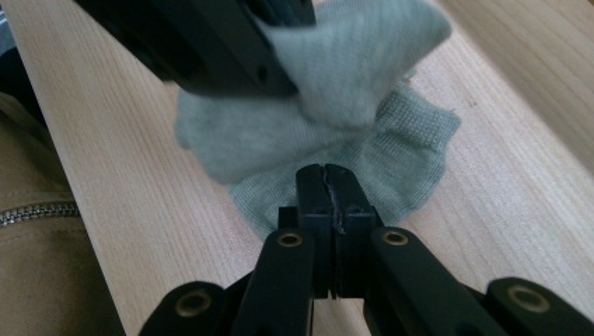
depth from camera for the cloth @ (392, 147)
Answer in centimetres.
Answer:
Around 9.5 centimetres.
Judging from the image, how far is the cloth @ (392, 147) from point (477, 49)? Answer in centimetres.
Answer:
Somewhere around 6.2 centimetres.
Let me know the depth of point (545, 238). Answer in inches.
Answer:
Approximately 4.0 inches.
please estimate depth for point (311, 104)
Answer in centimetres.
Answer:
Its depth is about 6.8 centimetres.
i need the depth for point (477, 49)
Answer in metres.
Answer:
Approximately 0.118 metres.
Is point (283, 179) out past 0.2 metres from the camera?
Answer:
No.
